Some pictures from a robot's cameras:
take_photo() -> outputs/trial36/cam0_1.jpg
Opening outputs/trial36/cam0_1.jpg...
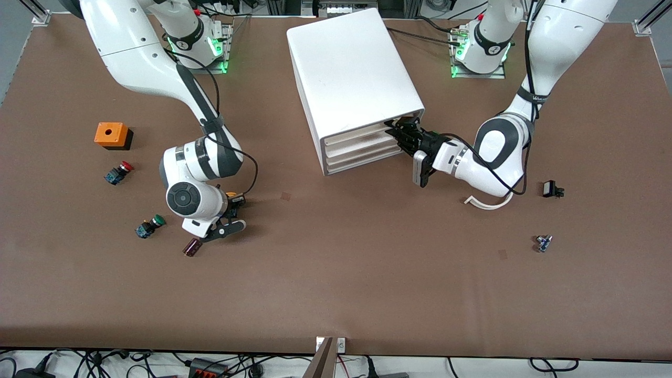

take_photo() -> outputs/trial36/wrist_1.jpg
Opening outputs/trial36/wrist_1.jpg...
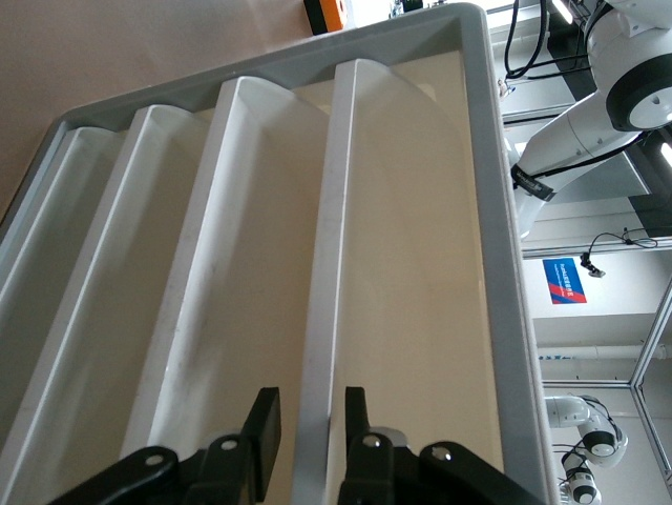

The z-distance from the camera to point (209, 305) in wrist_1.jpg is 19.4 cm.
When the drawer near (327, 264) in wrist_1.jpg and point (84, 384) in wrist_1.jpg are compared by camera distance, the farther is point (84, 384) in wrist_1.jpg.
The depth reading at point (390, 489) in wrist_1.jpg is 9.0 cm.
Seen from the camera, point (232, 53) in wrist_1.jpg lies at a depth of 51.9 cm.
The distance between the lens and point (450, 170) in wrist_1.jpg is 20.0 cm.
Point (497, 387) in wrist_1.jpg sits 11.9 cm from the camera.
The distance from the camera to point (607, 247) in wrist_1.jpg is 167.5 cm.
